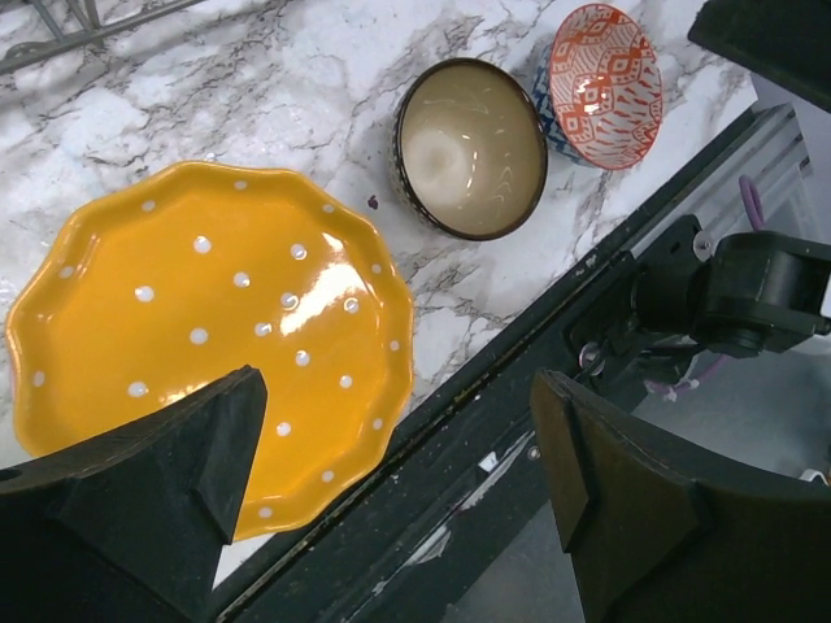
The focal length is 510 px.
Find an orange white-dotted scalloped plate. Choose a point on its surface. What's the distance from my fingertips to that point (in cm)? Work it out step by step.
Where the fingertips would meet: at (396, 382), depth: about 14.9 cm
Orange white-dotted scalloped plate: at (209, 326), depth: about 26.2 cm
Ahead = object depth - fingertip depth = 26.2 - 14.9 = 11.3 cm
Right of the fingertips: about -10.2 cm
Down from the fingertips: about -1.4 cm
Total distance = sqrt(ahead^2 + right^2 + down^2) = sqrt(11.3^2 + (-10.2)^2 + (-1.4)^2) = 15.3 cm
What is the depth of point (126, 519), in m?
0.080
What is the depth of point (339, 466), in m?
0.297
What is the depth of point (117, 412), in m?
0.244
